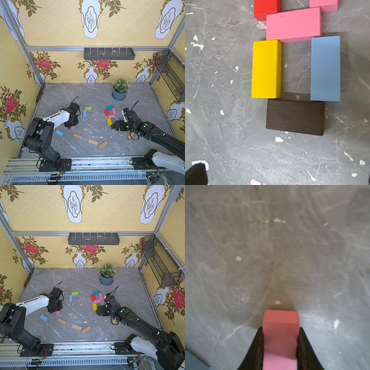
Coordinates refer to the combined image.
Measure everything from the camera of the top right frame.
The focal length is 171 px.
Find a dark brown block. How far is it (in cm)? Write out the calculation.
Location: (295, 117)
Edges: (267, 115), (324, 118)
Apparent span = √((324 - 267)² + (118 - 115)²) = 57 px
True span ≈ 5.8 cm
Distance = focal length · true span / apparent span = 171 · 5.8 / 57 = 17.4 cm
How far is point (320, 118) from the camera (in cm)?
16.4
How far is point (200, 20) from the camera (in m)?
0.24
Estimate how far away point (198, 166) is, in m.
0.09
